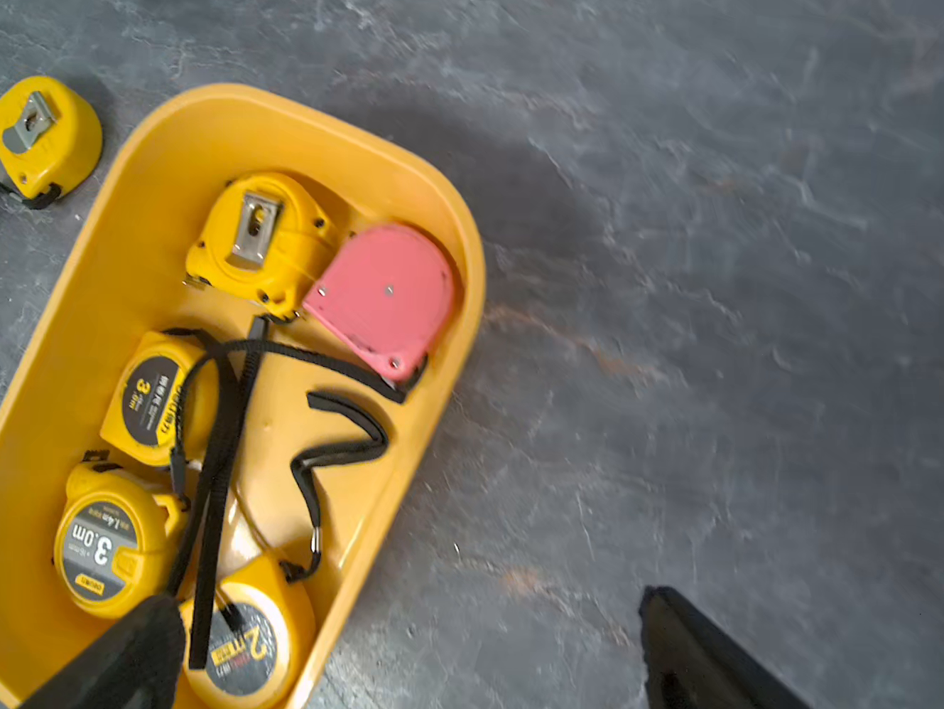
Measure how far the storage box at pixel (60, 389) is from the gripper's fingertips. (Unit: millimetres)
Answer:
199 millimetres.
